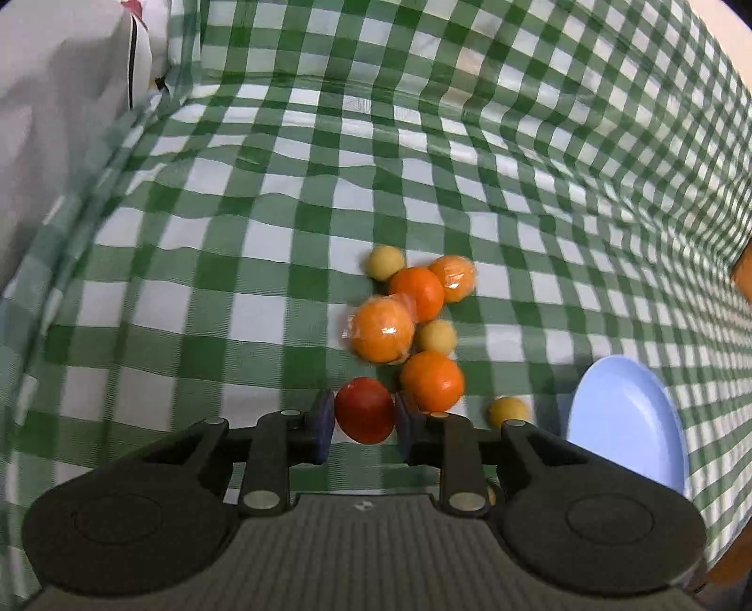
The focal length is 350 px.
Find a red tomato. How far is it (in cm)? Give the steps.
Position in the image: (364, 406)
Edges: (364, 377), (364, 443)
Size in pixels = 443 - 377 = 66 px
Physical size ≈ 2.9 cm
Depth = focal length × physical size / size in pixels = 350 × 2.9 / 66 = 15.4 cm
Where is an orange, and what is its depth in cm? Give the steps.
Position in the image: (429, 376)
Edges: (411, 356), (454, 404)
Size in pixels = √((454 - 411)² + (404 - 356)²) = 64 px
Physical size ≈ 3.8 cm
Depth = focal length × physical size / size in pixels = 350 × 3.8 / 64 = 20.8 cm
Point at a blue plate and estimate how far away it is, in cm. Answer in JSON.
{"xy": [622, 416], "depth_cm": 24.8}
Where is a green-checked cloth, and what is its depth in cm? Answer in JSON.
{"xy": [570, 147], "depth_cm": 43.2}
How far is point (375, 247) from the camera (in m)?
0.261
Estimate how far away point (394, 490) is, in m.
0.180
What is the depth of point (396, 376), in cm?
21.8
